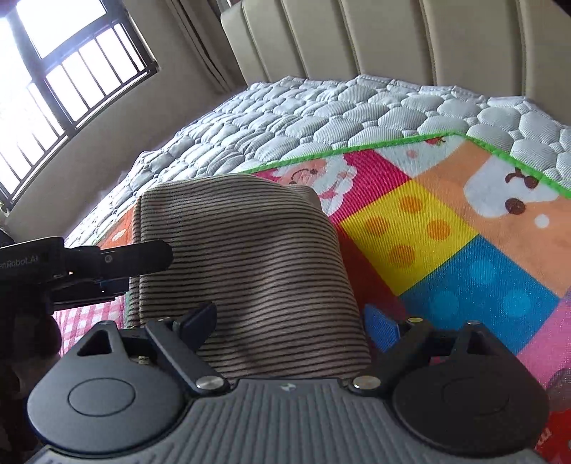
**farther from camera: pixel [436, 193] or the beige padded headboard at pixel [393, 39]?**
beige padded headboard at pixel [393, 39]

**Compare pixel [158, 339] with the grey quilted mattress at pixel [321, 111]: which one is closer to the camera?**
pixel [158, 339]

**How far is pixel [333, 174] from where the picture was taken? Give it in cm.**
31.1

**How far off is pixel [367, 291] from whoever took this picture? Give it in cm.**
20.6

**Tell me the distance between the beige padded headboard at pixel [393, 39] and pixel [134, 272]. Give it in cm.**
57.1

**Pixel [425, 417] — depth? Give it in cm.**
4.0

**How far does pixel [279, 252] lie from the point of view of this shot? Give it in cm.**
13.4

